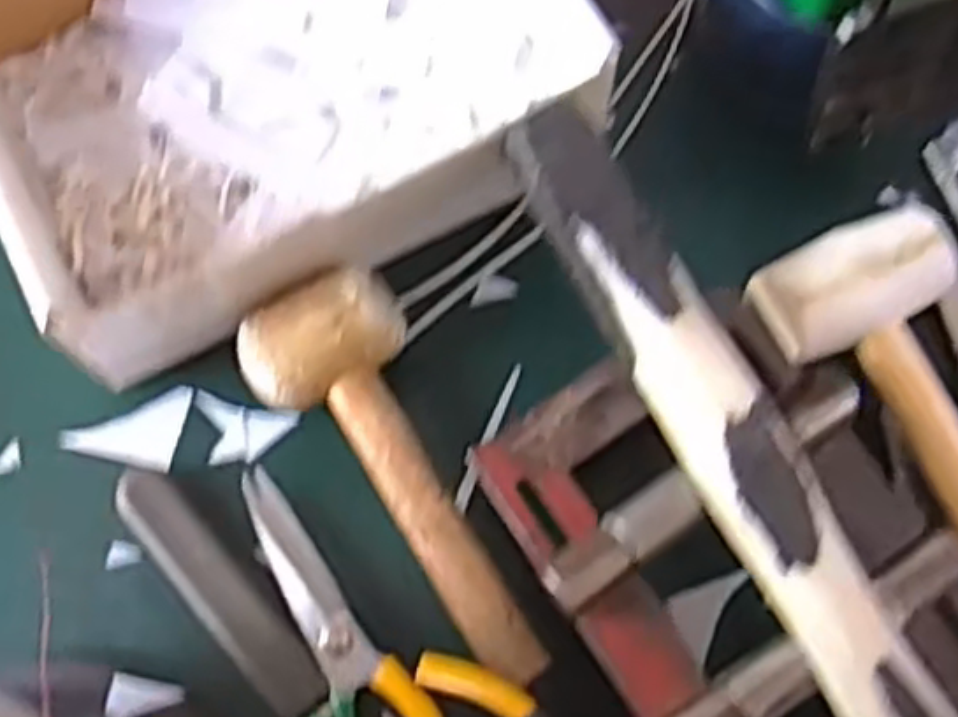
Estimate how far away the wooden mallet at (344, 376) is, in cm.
45.7
